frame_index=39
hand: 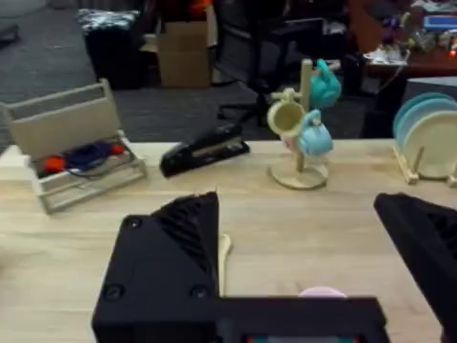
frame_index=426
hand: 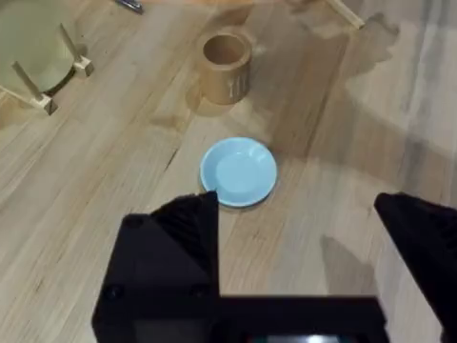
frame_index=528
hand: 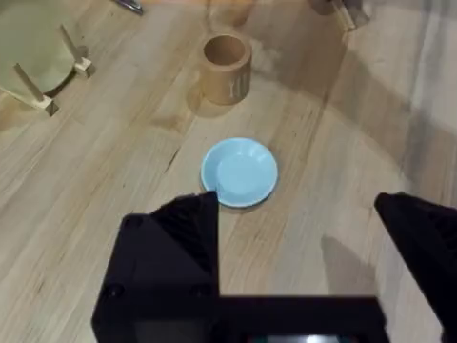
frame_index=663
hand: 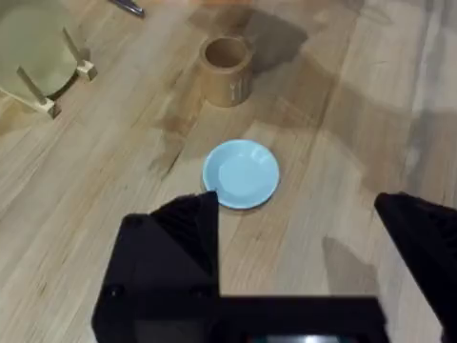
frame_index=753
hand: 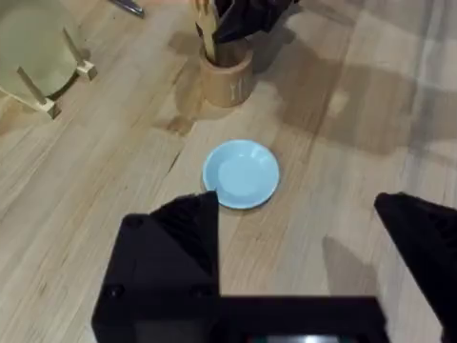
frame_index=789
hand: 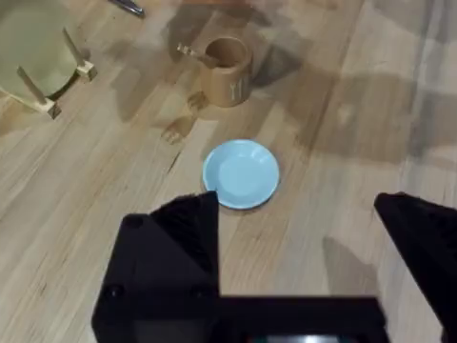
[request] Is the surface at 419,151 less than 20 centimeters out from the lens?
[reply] no
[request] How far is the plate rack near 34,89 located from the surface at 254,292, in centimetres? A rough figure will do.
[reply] 31 centimeters
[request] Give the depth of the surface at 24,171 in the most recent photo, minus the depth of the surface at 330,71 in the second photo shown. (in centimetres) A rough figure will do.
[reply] -6 centimeters
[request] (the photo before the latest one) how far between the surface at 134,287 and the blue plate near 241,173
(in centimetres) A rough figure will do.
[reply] 26 centimeters
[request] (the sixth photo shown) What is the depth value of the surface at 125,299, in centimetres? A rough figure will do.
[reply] 10 centimeters
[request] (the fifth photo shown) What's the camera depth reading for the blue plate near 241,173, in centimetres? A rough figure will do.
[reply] 37 centimeters
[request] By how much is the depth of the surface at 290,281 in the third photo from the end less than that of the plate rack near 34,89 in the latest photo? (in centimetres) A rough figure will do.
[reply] 6 centimeters
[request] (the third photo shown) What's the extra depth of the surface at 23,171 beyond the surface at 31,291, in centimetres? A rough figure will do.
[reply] 6 centimeters
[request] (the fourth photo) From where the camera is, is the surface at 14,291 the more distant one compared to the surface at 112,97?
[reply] no
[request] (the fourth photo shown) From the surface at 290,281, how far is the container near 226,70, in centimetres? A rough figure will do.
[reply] 22 centimeters
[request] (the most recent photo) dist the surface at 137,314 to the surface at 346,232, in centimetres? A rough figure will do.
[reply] 28 centimeters
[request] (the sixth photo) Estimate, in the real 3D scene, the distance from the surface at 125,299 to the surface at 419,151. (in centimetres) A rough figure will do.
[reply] 37 centimeters
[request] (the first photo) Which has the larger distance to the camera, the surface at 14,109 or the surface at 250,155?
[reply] the surface at 250,155
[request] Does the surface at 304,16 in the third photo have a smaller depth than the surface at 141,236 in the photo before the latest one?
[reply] no
